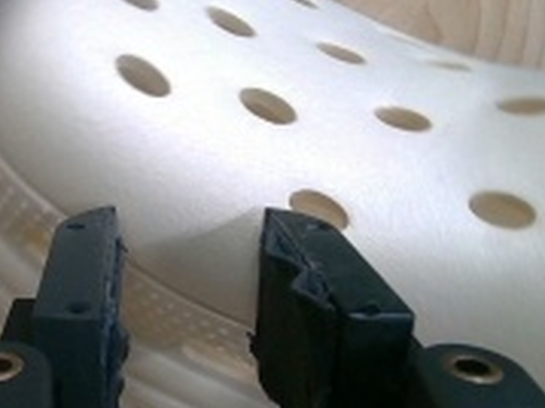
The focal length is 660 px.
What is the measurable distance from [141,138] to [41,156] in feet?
0.054

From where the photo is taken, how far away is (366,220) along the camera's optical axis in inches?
4.22

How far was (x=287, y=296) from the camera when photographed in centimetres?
8.9

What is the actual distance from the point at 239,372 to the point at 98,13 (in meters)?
0.067

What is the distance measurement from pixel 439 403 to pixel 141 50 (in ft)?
0.233

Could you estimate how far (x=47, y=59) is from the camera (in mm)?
100

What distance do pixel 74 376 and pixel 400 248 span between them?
0.056m

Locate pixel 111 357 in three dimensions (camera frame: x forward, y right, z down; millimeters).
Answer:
(78, -19, 19)

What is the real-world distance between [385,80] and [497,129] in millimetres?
25

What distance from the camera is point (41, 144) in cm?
10.0

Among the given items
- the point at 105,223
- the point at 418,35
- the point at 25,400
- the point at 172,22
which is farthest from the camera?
the point at 418,35

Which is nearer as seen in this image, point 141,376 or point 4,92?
point 4,92

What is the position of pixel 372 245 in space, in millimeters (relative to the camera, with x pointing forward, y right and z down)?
(107, 15, 6)

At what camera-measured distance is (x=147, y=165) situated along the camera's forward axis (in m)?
0.100

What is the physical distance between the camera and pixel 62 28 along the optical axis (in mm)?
104

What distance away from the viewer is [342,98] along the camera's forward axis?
14.2cm

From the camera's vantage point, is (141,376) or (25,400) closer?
(25,400)

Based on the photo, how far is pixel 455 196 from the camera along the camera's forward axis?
0.114 meters

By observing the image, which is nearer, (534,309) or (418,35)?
(534,309)

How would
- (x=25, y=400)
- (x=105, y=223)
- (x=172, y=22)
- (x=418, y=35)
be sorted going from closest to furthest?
(x=25, y=400) < (x=105, y=223) < (x=172, y=22) < (x=418, y=35)

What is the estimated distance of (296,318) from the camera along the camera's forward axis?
8.7cm

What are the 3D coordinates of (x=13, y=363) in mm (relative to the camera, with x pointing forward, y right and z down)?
(67, -28, 17)
